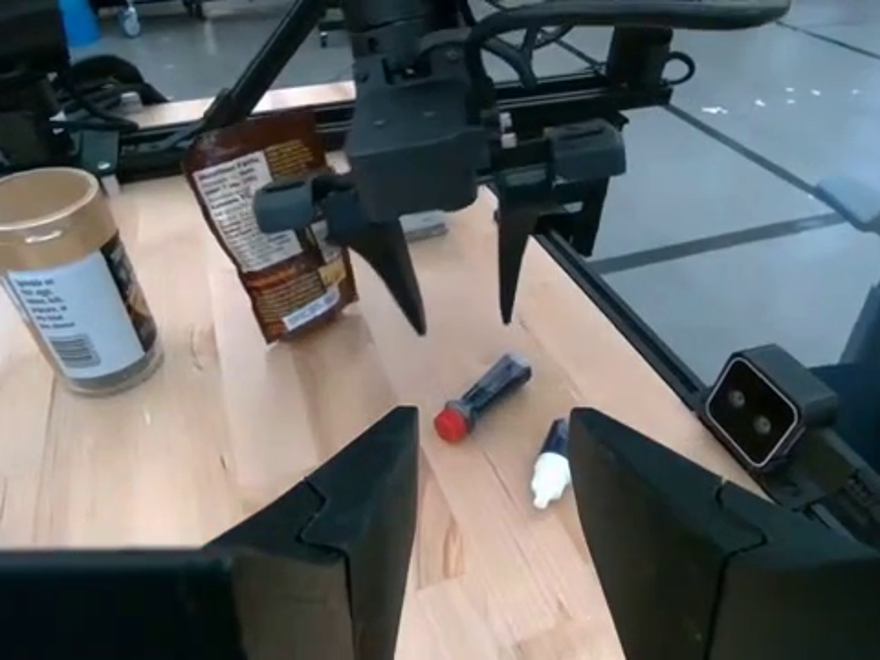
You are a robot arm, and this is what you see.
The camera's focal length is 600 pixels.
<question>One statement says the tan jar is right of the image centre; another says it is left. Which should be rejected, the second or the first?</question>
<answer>The first.</answer>
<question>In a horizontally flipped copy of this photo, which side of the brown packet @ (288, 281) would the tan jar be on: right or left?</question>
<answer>Right.</answer>
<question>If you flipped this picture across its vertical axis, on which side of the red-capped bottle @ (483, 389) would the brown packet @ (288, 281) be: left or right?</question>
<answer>Right.</answer>
